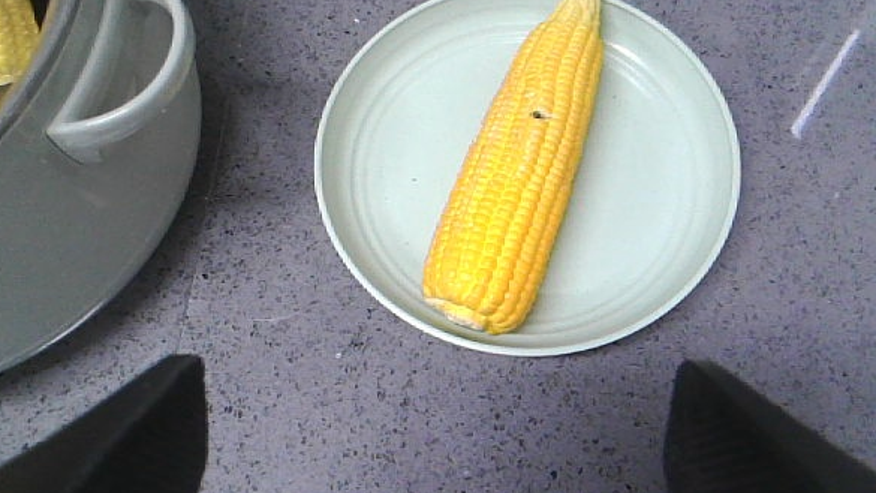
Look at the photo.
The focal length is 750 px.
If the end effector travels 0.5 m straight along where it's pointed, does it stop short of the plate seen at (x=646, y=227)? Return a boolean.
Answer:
False
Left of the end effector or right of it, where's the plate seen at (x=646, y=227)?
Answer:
right
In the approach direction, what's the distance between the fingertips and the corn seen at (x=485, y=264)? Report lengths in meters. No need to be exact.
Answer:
0.18
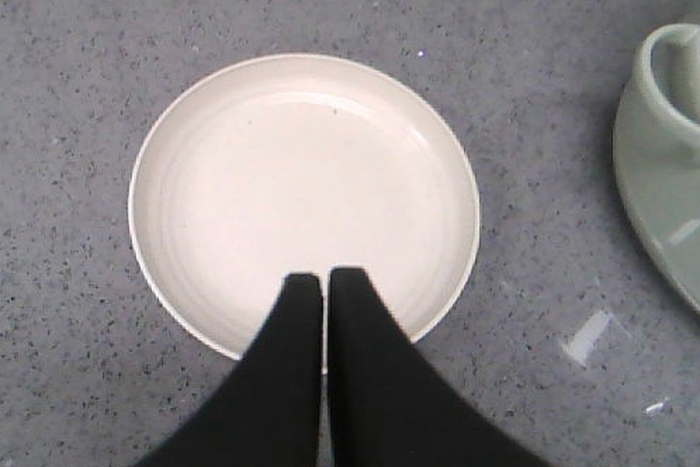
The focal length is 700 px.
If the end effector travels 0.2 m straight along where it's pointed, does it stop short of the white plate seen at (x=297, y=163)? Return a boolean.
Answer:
True
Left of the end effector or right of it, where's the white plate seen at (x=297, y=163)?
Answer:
left
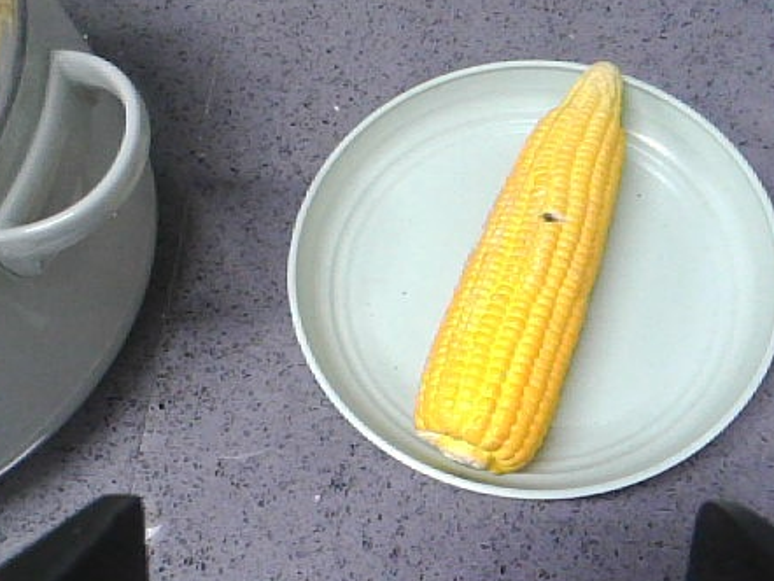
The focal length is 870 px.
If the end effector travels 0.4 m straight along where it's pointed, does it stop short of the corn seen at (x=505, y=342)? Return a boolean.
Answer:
False
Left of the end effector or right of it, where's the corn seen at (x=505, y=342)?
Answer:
right
